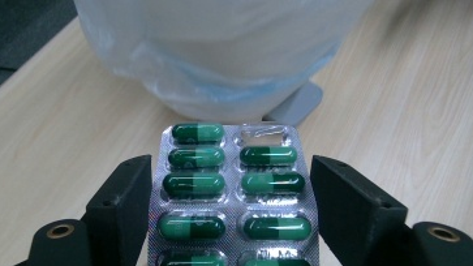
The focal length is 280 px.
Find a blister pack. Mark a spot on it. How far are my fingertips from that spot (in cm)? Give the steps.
Where the fingertips would meet: pixel (229, 175), depth ≈ 11.4 cm
Blister pack: pixel (233, 230), depth ≈ 8.3 cm
Forward = object depth - fingertip depth = 8.3 - 11.4 = -3.1 cm
Right of the fingertips ≈ -0.1 cm
Down from the fingertips ≈ 1.4 cm
Total distance = √(forward² + right² + down²) = √((-3.1)² + (-0.1)² + 1.4²) = 3.4 cm
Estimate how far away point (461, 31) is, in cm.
36.8
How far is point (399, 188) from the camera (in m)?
0.289
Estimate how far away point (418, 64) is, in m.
0.354
